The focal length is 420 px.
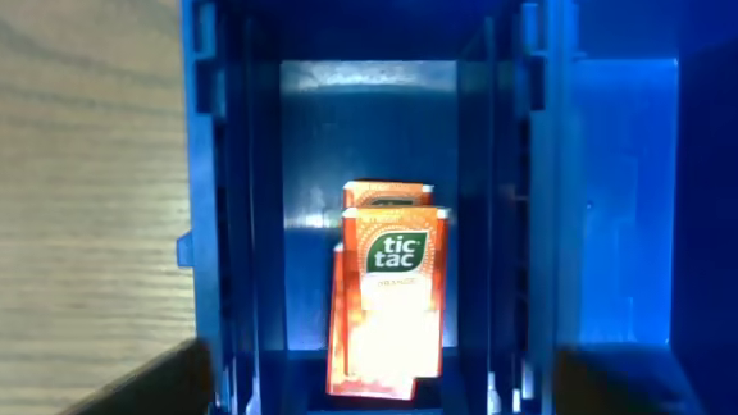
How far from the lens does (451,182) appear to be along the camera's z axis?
0.192m

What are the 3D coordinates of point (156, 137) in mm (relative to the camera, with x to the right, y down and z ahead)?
(-99, -33, 195)

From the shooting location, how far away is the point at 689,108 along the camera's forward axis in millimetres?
191

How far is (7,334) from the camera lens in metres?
0.196

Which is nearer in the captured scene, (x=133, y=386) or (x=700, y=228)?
(x=133, y=386)

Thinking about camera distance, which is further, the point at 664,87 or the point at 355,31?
the point at 664,87

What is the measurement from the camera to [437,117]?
7.51 inches

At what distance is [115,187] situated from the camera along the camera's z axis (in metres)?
0.195

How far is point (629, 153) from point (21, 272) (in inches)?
11.63

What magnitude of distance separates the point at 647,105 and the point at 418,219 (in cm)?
13.6

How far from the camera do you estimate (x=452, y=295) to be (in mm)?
193

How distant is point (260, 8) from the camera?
127 mm

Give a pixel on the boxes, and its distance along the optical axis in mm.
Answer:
[382, 374], 158 mm

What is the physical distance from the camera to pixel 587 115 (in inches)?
7.73

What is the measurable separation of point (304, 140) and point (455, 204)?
0.076 metres

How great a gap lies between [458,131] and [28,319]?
0.221 metres

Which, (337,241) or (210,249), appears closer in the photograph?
(210,249)

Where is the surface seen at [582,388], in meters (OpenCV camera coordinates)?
(0.040, 0.034, 0.076)
